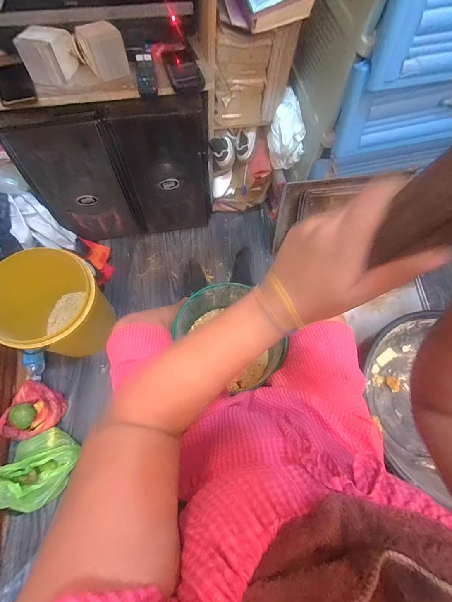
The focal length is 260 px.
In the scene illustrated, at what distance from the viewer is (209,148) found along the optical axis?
90.4 cm

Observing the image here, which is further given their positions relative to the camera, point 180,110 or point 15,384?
point 15,384

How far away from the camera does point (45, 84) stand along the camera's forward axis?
2.069ft

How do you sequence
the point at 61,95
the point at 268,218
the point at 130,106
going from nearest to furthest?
the point at 61,95
the point at 130,106
the point at 268,218

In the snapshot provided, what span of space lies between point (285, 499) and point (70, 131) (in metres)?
0.941

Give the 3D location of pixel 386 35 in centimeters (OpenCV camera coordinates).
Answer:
(30.8, -51.0, 52.1)

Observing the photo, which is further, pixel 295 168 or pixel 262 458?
pixel 295 168

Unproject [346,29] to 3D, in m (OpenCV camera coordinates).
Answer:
(0.276, -0.625, 0.621)

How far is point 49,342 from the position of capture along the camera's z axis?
26.28 inches

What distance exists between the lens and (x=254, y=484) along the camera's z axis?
225 mm

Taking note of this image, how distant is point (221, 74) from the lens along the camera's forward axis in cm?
72.9

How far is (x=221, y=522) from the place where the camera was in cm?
18.6

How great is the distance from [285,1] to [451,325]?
0.754 metres

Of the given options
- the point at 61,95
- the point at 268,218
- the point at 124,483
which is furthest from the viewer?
the point at 268,218

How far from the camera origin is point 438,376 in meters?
0.259

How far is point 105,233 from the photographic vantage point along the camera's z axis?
1034 millimetres

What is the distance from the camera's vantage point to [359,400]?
0.516 m

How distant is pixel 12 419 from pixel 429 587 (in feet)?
3.131

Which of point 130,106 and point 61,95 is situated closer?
point 61,95

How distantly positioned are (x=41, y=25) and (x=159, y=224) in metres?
0.591

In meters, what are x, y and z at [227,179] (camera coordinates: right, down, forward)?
(0.004, -0.466, 1.014)

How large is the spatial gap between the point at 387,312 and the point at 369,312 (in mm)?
77

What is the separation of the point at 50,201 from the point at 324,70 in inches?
35.64
